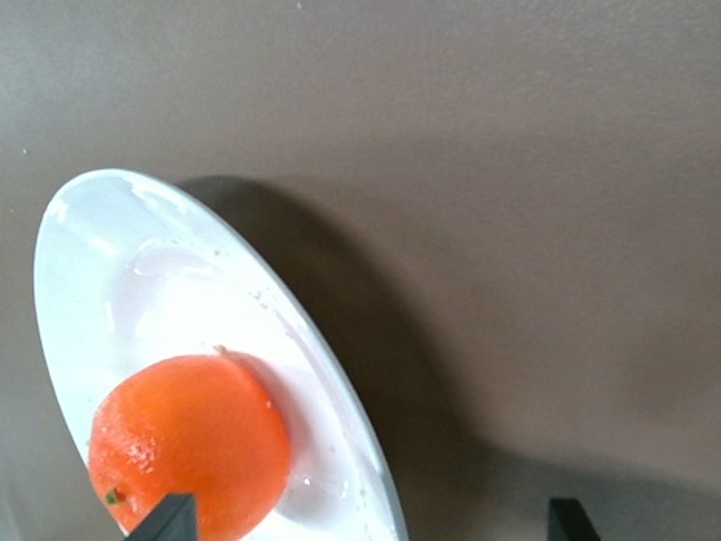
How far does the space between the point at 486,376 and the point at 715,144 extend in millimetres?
86

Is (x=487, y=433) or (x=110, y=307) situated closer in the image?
(x=487, y=433)

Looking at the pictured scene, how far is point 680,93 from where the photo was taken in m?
0.114

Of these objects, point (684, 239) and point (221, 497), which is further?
point (221, 497)

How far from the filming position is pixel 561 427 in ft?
0.509

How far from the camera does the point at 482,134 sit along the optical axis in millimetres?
147

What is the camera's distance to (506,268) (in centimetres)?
15.3

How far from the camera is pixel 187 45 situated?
216mm

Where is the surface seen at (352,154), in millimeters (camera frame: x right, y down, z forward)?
(-2, -34, 178)

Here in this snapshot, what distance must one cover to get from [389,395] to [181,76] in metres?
0.136

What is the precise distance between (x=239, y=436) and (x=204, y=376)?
27 mm

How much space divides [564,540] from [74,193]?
0.682 feet

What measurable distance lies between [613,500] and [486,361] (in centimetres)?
5.0

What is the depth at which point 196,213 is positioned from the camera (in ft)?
0.611

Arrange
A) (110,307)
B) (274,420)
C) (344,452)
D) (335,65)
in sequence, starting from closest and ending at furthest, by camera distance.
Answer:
(335,65) → (344,452) → (274,420) → (110,307)

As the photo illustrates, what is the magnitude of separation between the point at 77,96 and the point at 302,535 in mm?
214

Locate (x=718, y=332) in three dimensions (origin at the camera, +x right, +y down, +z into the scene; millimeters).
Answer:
(77, 13, 121)

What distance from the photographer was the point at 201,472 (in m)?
0.204

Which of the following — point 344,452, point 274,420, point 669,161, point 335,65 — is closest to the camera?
point 669,161

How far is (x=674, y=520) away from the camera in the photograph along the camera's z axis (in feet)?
0.459

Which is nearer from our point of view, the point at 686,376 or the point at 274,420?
the point at 686,376

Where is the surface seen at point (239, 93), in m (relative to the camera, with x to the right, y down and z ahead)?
(-0.040, -0.059, 0.204)

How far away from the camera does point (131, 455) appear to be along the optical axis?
20.6 cm
